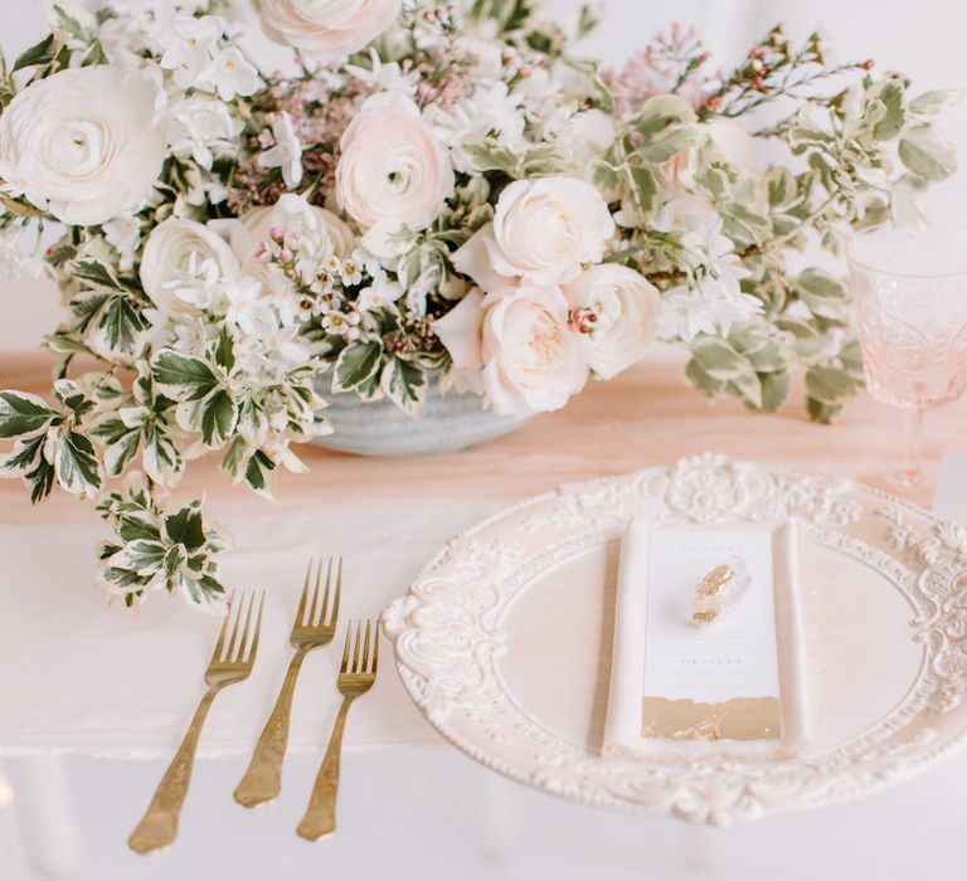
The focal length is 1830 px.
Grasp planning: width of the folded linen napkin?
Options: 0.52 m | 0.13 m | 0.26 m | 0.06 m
0.13 m
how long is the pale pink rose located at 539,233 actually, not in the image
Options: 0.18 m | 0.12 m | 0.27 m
0.12 m
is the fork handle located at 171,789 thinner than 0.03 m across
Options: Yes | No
Yes
